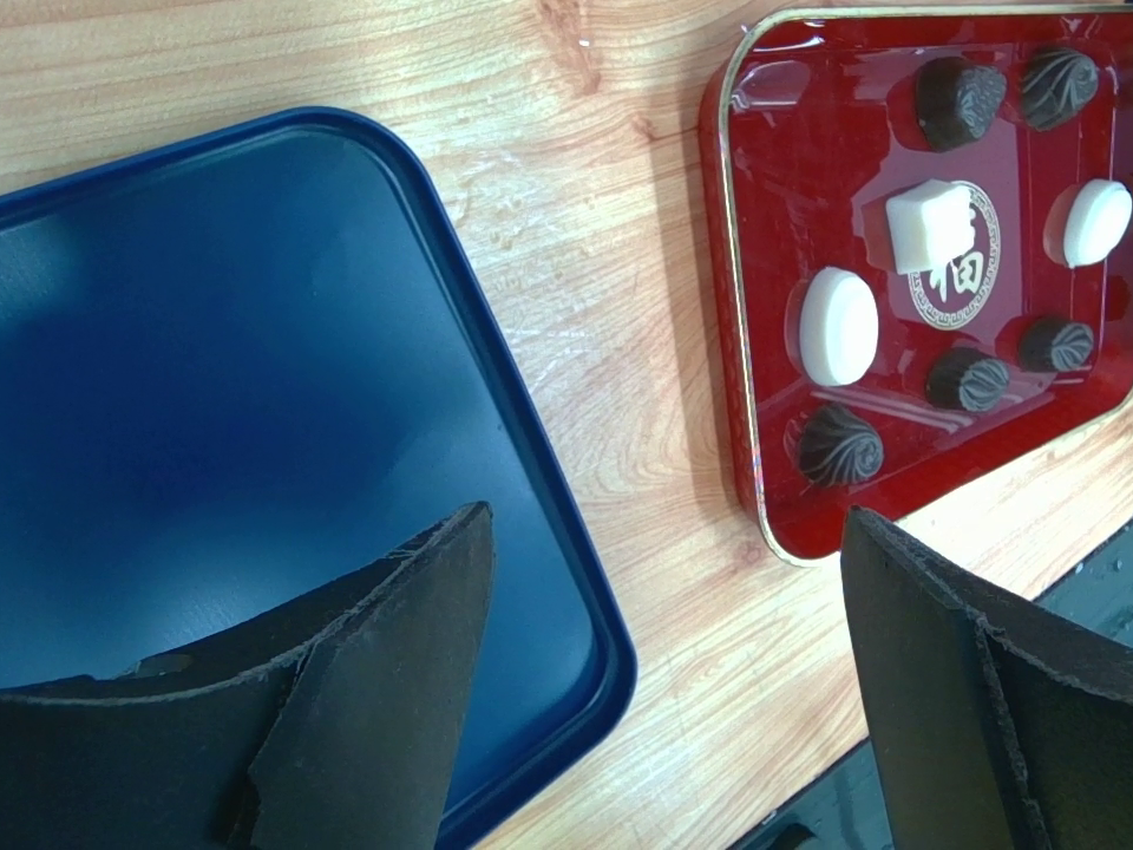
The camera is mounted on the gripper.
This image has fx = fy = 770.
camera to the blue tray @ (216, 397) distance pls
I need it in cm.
16.5 cm
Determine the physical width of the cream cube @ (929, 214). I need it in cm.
3.0 cm
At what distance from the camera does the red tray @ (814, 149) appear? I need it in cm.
24.3 cm
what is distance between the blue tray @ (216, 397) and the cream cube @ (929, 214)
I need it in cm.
21.8 cm
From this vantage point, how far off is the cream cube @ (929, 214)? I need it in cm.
25.8 cm
